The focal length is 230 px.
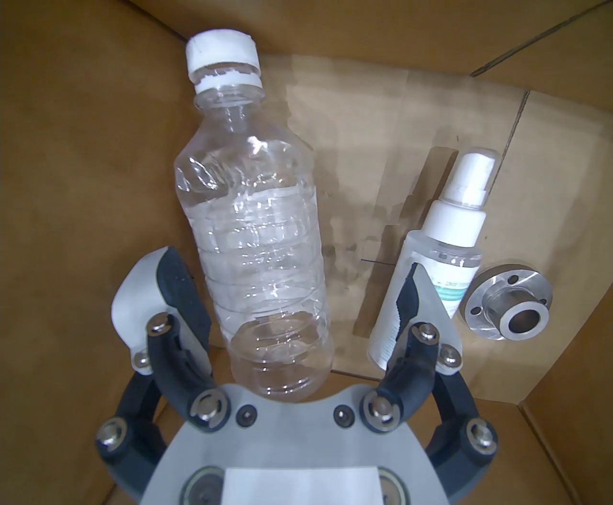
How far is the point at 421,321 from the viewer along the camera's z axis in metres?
0.09

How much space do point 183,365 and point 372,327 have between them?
6.31 inches

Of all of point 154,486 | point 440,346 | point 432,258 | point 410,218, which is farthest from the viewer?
point 410,218

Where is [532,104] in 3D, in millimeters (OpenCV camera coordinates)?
(138, -89, 120)

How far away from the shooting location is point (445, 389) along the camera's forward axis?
0.236 ft

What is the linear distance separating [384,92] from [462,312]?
166 millimetres

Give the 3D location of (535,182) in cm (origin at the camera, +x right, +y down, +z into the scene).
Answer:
(15.3, -4.7, 13.6)

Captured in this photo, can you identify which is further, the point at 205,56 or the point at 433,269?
the point at 433,269

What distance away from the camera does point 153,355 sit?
0.07 metres

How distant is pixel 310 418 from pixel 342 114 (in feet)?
0.51

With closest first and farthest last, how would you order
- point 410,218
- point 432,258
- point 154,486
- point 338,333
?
1. point 154,486
2. point 432,258
3. point 410,218
4. point 338,333

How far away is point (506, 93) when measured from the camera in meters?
0.12

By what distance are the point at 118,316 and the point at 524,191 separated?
0.23m

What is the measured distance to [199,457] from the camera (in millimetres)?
50

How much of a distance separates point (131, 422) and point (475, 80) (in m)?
0.22

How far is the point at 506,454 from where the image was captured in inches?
6.28

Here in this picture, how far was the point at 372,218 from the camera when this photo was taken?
0.524ft

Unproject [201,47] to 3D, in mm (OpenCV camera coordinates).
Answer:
(-41, -88, 91)

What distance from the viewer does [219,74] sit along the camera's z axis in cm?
9.5

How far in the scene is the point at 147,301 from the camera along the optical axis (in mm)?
81

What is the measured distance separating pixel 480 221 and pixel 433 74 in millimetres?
89

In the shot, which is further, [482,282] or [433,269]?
[482,282]

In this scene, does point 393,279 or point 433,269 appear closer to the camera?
point 433,269
